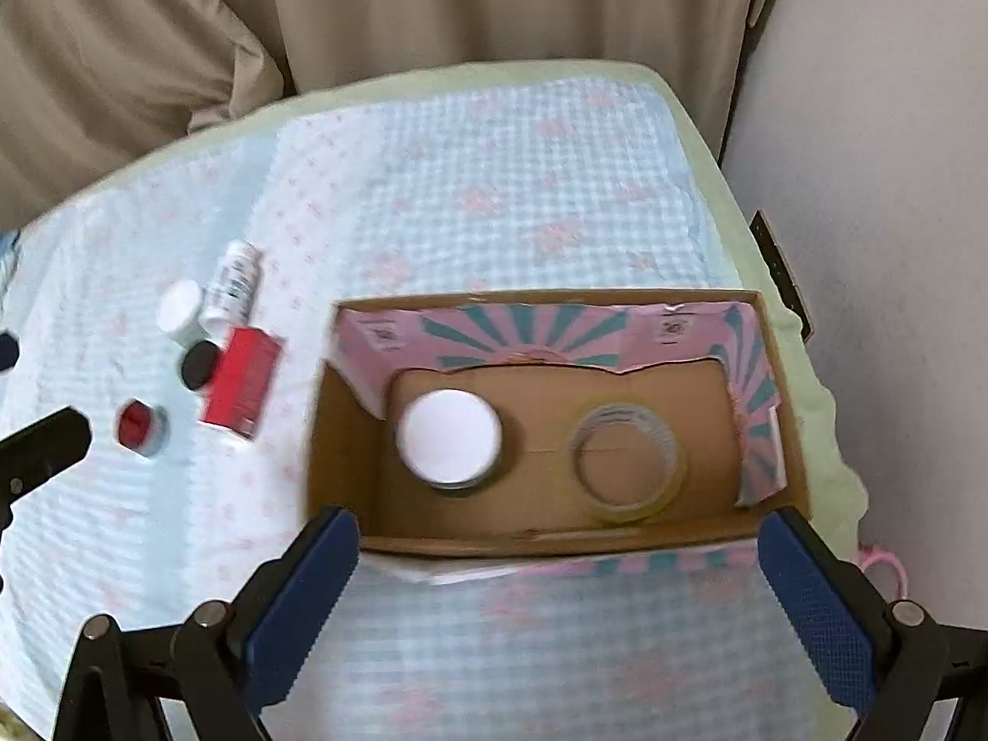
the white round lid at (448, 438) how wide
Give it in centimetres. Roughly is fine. 7 centimetres
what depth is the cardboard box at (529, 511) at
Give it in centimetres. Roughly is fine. 35 centimetres
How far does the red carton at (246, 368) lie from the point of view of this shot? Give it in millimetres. 373 millimetres
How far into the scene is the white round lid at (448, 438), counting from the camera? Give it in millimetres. 318 millimetres
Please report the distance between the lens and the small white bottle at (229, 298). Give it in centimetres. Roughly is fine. 41 centimetres
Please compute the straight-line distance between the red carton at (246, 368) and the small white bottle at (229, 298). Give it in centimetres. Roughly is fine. 10 centimetres
